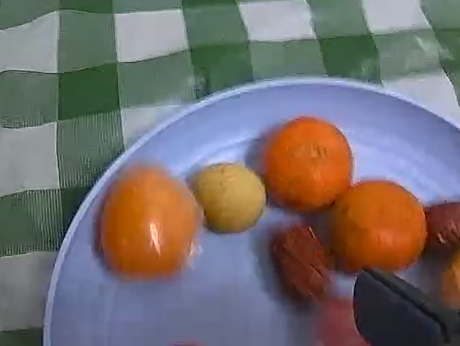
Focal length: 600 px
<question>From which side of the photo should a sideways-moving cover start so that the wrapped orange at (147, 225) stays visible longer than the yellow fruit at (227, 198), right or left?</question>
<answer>Right.</answer>
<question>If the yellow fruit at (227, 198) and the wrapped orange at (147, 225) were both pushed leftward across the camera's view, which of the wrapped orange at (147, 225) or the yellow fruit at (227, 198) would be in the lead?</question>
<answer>The wrapped orange.</answer>
